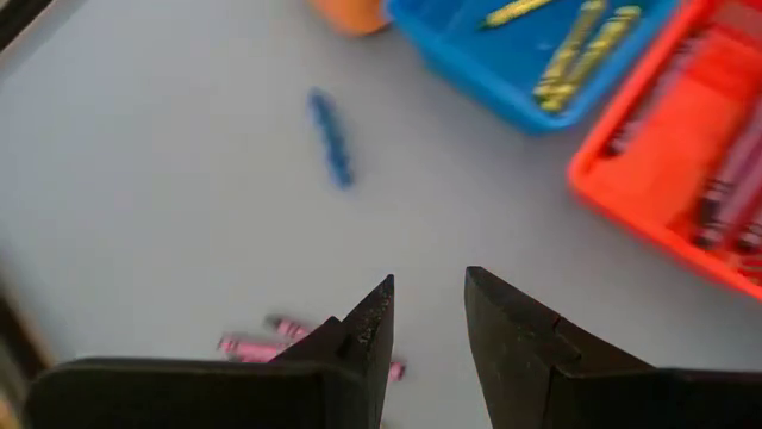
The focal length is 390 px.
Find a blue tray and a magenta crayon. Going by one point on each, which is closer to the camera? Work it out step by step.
Blue tray: pixel (493, 60), depth ≈ 24.0 cm
Magenta crayon: pixel (686, 49), depth ≈ 21.5 cm
Compare the depths: 21.5 < 24.0
Closer to the camera: magenta crayon
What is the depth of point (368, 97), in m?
0.254
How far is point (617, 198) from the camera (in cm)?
21.6
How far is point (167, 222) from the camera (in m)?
0.266
